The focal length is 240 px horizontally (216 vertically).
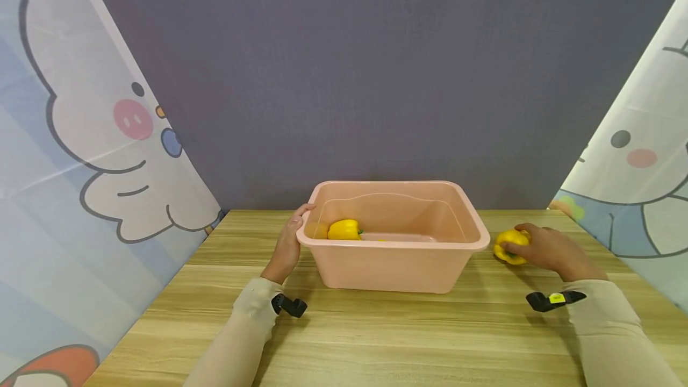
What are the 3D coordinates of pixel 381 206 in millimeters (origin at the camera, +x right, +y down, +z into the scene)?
(86, 35, 600)

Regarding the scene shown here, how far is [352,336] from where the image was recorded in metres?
0.424

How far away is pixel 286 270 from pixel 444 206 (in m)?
0.377

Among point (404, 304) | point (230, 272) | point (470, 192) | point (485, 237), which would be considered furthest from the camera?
point (470, 192)

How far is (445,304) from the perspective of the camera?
0.467 m

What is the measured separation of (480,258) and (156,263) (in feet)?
2.368

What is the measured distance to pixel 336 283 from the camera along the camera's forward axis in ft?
1.620

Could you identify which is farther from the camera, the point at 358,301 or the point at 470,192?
the point at 470,192

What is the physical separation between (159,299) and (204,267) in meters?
0.102

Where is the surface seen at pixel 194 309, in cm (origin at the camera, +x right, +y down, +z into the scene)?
(-30.7, 26.1, 49.1)

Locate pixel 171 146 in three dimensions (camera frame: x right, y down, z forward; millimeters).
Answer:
(-418, -125, 579)

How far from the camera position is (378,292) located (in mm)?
494

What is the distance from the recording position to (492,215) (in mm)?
683

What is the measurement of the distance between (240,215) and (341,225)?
371 mm

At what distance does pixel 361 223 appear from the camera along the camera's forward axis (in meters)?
0.637

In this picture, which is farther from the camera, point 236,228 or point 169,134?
point 236,228

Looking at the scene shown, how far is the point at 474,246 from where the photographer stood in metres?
0.389

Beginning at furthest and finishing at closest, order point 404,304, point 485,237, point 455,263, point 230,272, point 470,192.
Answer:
1. point 470,192
2. point 230,272
3. point 404,304
4. point 455,263
5. point 485,237

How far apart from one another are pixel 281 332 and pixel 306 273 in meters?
0.136

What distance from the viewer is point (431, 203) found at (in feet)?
1.870

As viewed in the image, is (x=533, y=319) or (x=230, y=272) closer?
(x=533, y=319)

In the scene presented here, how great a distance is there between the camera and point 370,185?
1.881 ft

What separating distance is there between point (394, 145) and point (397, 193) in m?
0.130
